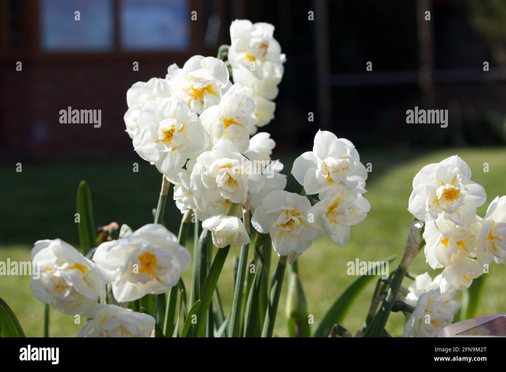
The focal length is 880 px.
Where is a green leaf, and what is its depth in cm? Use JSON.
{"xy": [266, 266], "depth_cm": 48.6}
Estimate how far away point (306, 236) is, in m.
0.394
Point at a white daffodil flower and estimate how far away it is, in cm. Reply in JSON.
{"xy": [143, 262], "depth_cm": 35.8}
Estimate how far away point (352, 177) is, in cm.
39.1
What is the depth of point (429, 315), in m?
0.424
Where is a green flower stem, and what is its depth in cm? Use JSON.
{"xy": [160, 220], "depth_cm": 47.3}
